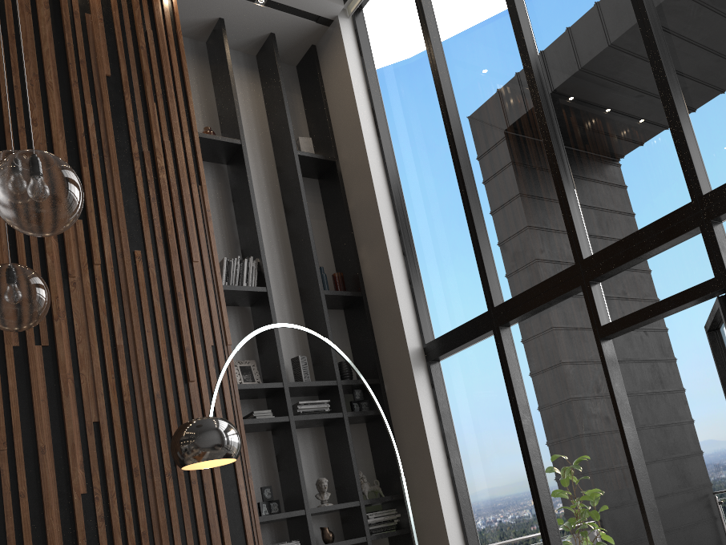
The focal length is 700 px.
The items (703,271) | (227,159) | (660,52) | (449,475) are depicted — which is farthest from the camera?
(227,159)

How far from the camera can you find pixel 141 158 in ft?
18.2

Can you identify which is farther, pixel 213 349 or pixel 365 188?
pixel 365 188

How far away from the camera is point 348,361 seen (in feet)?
14.9

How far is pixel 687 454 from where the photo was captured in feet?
27.7

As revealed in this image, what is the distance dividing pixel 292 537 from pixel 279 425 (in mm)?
902

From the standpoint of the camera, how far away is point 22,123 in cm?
512

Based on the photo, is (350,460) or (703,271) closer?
(703,271)

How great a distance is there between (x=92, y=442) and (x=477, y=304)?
3.02 m

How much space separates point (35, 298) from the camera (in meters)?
2.46

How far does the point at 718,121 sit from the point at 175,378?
3.77 meters

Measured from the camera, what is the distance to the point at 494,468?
209 inches

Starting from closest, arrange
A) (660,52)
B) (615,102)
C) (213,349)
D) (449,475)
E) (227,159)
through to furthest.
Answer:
(660,52) < (615,102) < (213,349) < (449,475) < (227,159)

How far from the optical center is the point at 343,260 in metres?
6.68

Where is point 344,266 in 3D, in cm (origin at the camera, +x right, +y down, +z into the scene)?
(-17, -5, 666)

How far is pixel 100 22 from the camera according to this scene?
5836 mm

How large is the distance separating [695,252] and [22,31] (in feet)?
15.8

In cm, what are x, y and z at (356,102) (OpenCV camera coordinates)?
(-5, -150, 671)

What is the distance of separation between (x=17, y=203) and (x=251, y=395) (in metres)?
3.82

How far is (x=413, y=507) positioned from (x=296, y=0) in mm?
4583

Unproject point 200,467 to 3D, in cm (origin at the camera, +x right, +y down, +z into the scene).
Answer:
(-77, 92, 325)

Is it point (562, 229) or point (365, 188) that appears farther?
point (365, 188)

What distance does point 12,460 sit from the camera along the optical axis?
4148 mm
